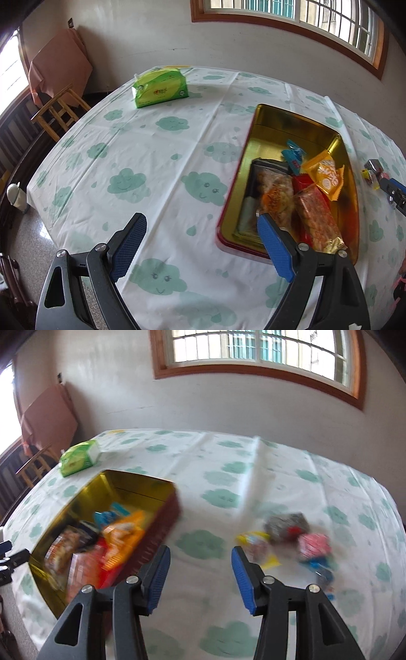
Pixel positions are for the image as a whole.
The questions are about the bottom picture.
farther target (the surface at x=105, y=517, the green tissue pack located at x=78, y=458) ... the green tissue pack located at x=78, y=458
the surface at x=198, y=520 camera range ... 23.2 cm
d(the surface at x=198, y=520, the green tissue pack located at x=78, y=458) ... 40.8 cm
d(the surface at x=108, y=549, the surface at x=104, y=402) ... 181.0 cm
the surface at x=115, y=570 minus the surface at x=149, y=602 depth ... 6.4 cm
the surface at x=272, y=479 depth value ... 29.6 cm
